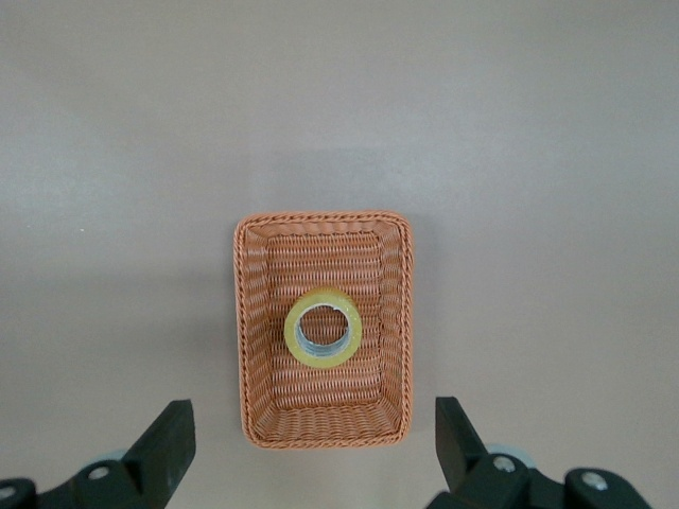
Is 8 inches more than the distance from the fingertips to the tape? -> no
